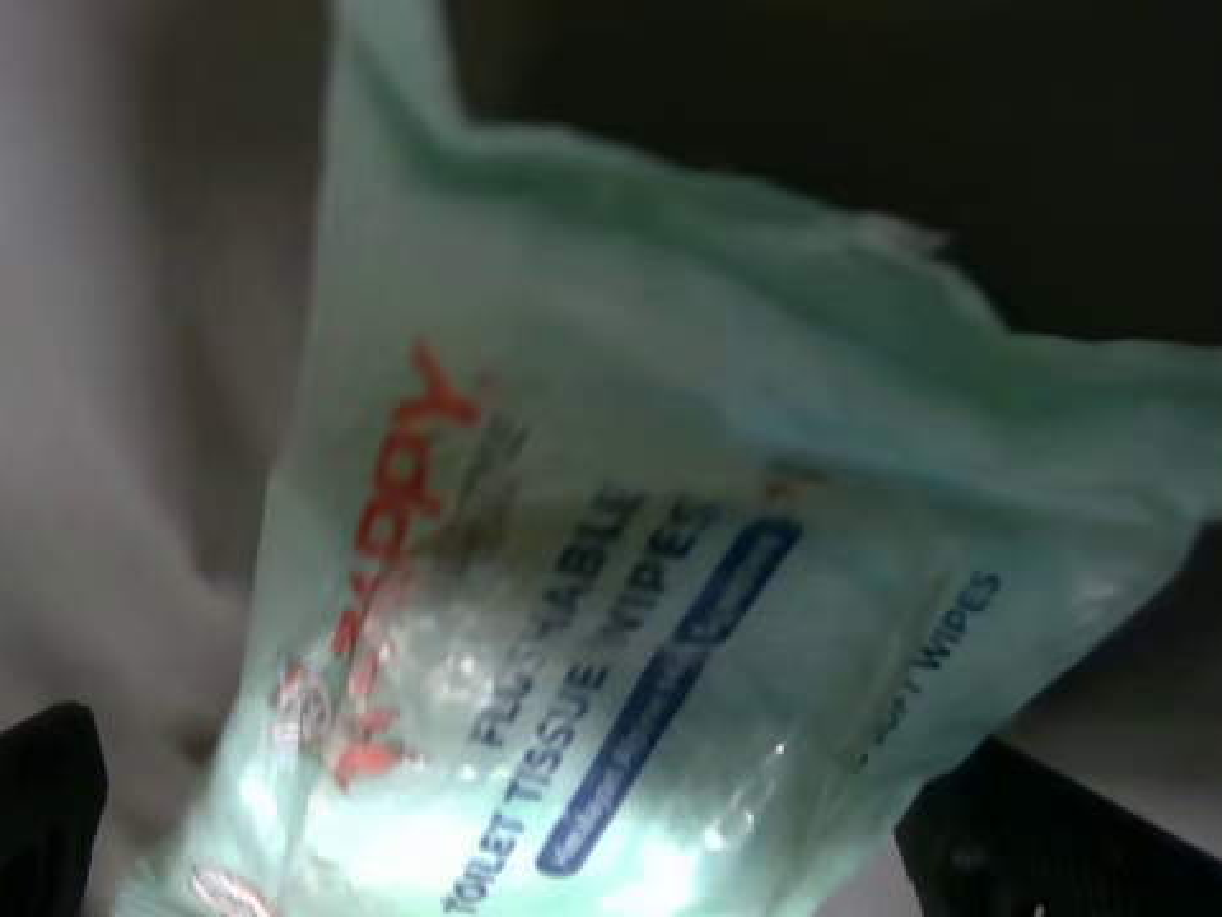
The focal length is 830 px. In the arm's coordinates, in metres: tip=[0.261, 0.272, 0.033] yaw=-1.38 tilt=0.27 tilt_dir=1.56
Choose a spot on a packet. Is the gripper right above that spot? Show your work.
Packet: pixel (716, 518)
Where the gripper would land: (480, 752)
Gap right in the picture ≈ 0.022 m
Gap up in the picture ≈ 0.034 m
Picture right, in the arm's axes = (cos(yaw), sin(yaw)) = (cos(-1.38), sin(-1.38)) = (0.190, -0.982)
Picture up, in the arm's axes = (-sin(yaw), cos(yaw)) = (0.982, 0.190)
Move = gap right · picture right + gap up · picture up = 0.022 · (0.190, -0.982) + 0.034 · (0.982, 0.190) = (0.038, -0.015) m
Goal = tip + move = (0.261, 0.272) + (0.038, -0.015) = (0.299, 0.257) m
Distance to move = √(0.038² + (-0.015)²) = 0.041 m
Lined up (within 0.02 m)? 0.041 ≥ 0.02, so no
